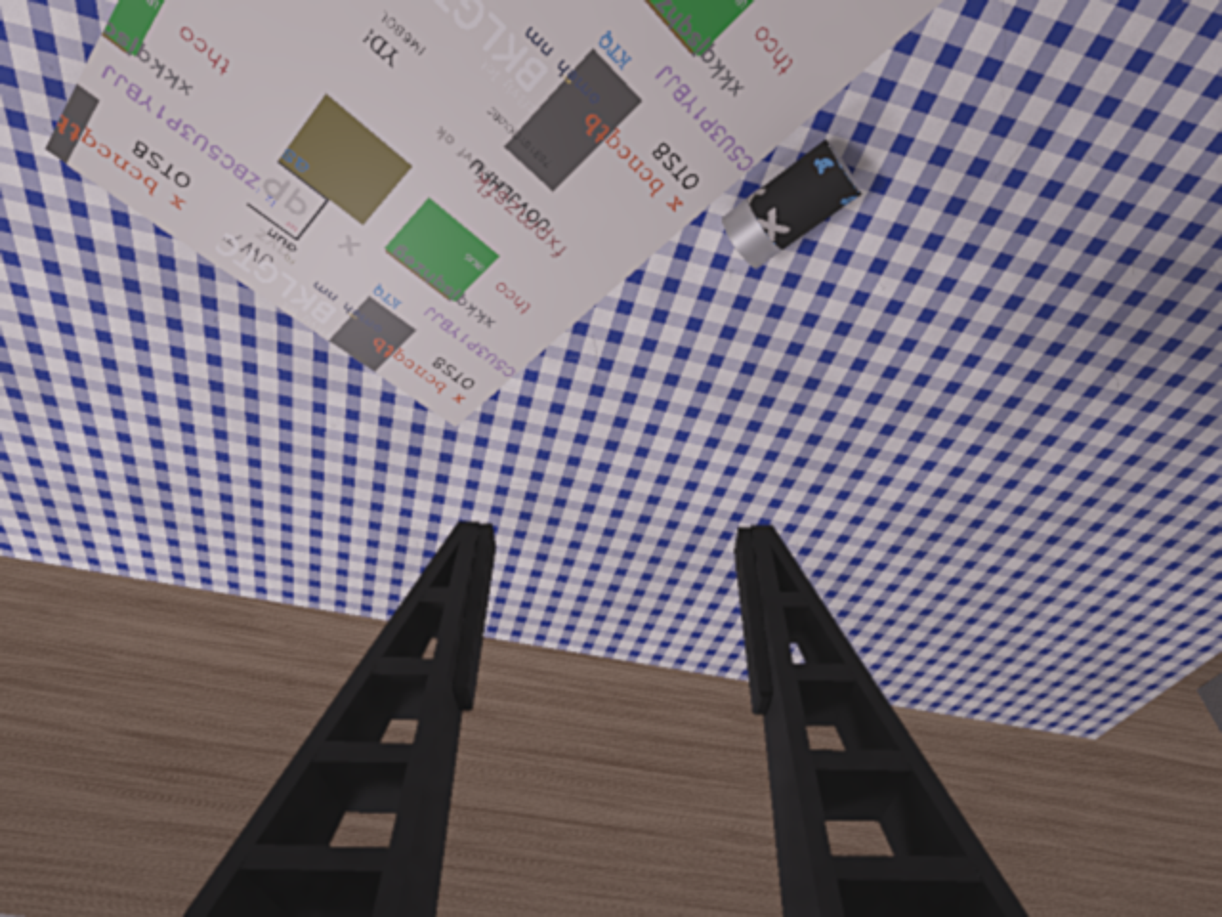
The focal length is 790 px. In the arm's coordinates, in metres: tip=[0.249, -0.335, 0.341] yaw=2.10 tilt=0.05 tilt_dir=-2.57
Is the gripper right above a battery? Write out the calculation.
Battery: at (791, 205)
Spot straight below the gripper: (624, 30)
Error right in the image ~ 0.066 m
Error up in the image ~ -0.055 m
Image right, in the arm's axes = (cos(yaw), sin(yaw)) = (cos(2.10), sin(2.10)) = (-0.505, 0.863)
Image up, in the arm's axes = (-sin(yaw), cos(yaw)) = (-0.863, -0.505)
Move = error right * image right + error up * image up = 0.066 * (-0.505, 0.863) + (-0.055) * (-0.863, -0.505) = (0.014, 0.085) m
New position = tip + move = (0.249, -0.335) + (0.014, 0.085) = (0.263, -0.250) m
Length of the move = sqrt(0.014**2 + 0.085**2) = 0.086 m
Lined up (within 0.02 m)? 0.086 >= 0.02, so no
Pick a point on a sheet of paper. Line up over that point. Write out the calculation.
Sheet of paper: at (449, 151)
Spot straight below the gripper: (624, 30)
Error right in the image ~ -0.071 m
Error up in the image ~ -0.046 m
Image right, in the arm's axes = (cos(yaw), sin(yaw)) = (cos(2.10), sin(2.10)) = (-0.505, 0.863)
Image up, in the arm's axes = (-sin(yaw), cos(yaw)) = (-0.863, -0.505)
Move = error right * image right + error up * image up = -0.071 * (-0.505, 0.863) + (-0.046) * (-0.863, -0.505) = (0.076, -0.038) m
New position = tip + move = (0.249, -0.335) + (0.076, -0.038) = (0.325, -0.373) m
Length of the move = sqrt(0.076**2 + (-0.038)**2) = 0.085 m
Lined up before the move (within 0.02 m)? 0.085 >= 0.02, so no
